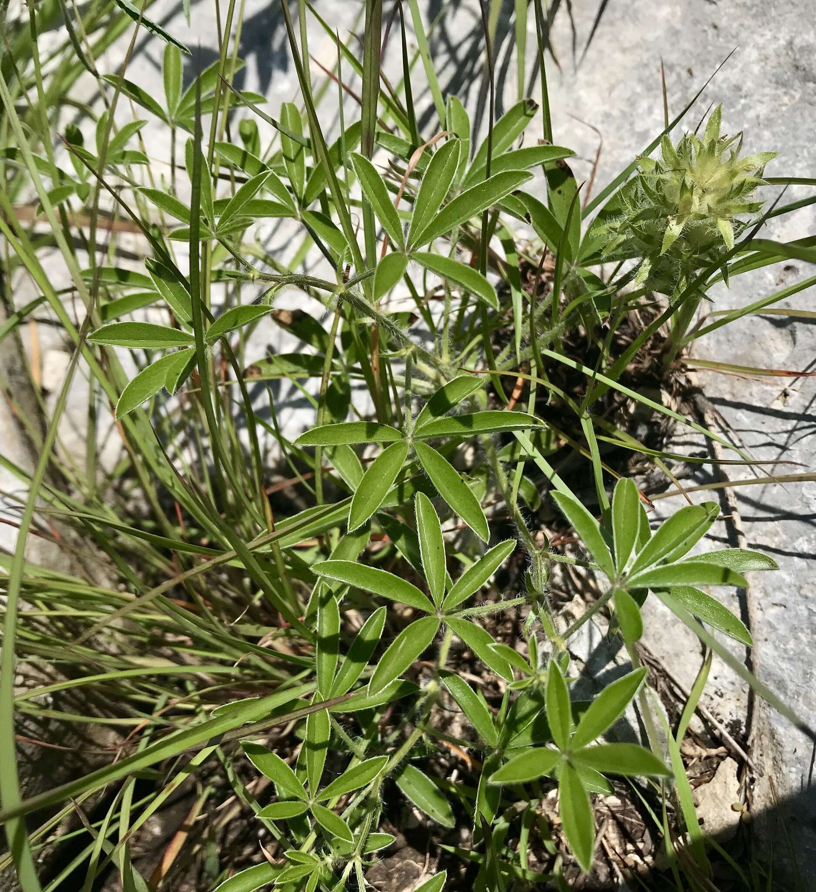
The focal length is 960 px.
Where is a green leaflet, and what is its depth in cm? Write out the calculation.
Position in the image: (475, 424)
Edges: (414, 431), (538, 419)
Apparent span = sqrt((538 - 414)^2 + (431 - 419)^2) = 125 px
Actual span: about 3.6 cm
Distance from the camera = focal length * actual span / apparent span = 960 * 3.6 / 125 = 27.6 cm
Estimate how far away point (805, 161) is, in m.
0.340
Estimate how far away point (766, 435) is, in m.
0.333
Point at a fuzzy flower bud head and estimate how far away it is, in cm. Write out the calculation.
Position in the image: (686, 206)
Edges: (636, 283), (741, 135)
Apparent span = sqrt((741 - 636)^2 + (283 - 135)^2) = 181 px
Actual span: about 4.9 cm
Distance from the camera = focal length * actual span / apparent span = 960 * 4.9 / 181 = 26.0 cm
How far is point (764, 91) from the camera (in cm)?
34.9
